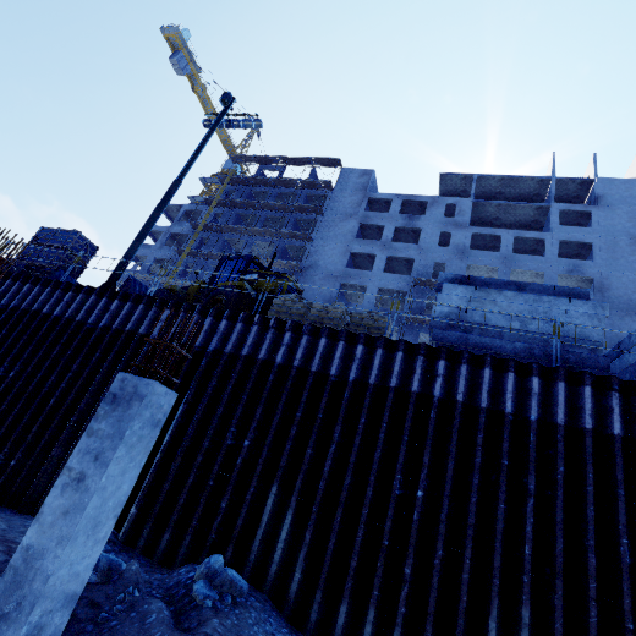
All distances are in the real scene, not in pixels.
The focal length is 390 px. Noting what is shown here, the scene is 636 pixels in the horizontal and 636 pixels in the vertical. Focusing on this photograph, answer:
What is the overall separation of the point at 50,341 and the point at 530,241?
4007 centimetres

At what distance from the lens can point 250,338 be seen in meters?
10.8

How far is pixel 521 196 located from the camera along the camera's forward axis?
4300cm

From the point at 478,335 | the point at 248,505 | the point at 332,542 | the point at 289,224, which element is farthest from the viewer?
the point at 289,224

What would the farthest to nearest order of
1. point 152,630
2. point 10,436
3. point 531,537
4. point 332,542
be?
point 10,436
point 332,542
point 531,537
point 152,630

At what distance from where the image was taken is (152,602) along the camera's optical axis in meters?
6.36

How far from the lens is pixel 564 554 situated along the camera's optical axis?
23.0 ft

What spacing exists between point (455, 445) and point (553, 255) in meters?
34.5

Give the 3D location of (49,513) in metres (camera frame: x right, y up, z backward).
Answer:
(-3.13, -2.26, -4.96)

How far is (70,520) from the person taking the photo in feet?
15.9

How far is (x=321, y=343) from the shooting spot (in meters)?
10.2

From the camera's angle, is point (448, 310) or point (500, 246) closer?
point (448, 310)

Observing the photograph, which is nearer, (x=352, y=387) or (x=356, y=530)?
(x=356, y=530)

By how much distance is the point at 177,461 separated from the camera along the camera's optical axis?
31.6ft

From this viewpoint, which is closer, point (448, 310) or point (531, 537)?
point (531, 537)

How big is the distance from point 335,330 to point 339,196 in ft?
127

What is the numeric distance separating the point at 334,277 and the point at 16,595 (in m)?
36.9

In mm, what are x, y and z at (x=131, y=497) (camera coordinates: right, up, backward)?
(-4276, -4092, -9642)

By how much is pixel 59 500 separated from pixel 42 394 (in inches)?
318

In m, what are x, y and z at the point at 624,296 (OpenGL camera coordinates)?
(26.28, 1.90, -31.99)

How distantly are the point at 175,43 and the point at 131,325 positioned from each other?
62669 mm

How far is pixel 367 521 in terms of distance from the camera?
26.4 feet

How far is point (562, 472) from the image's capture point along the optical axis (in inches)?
296
